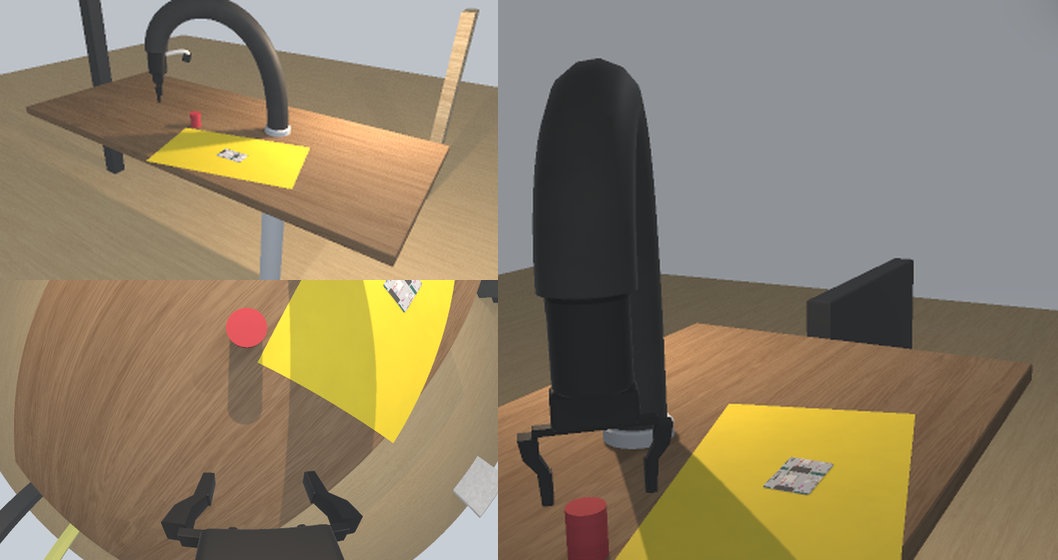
1. Please report the distance between the lens and pixel (402, 487). I need it in centimetres. Just the number.
138.8
2. Please report the distance between the lens and the card at (402, 291). I need it in centimetres. Just the number.
18.4
3. Please report the distance between the lens and the cylinder at (246, 328). I need it in centimetres. Just the number.
16.8
4. Please report the distance between the lens and pixel (232, 367). I need it in centimetres. Just the number.
22.8
5. Please report the distance between the lens and pixel (383, 413). I need it in centimetres. Just the number.
25.0
6. Please report the distance between the lens and pixel (169, 419). I need it in centimetres. Just the number.
24.9
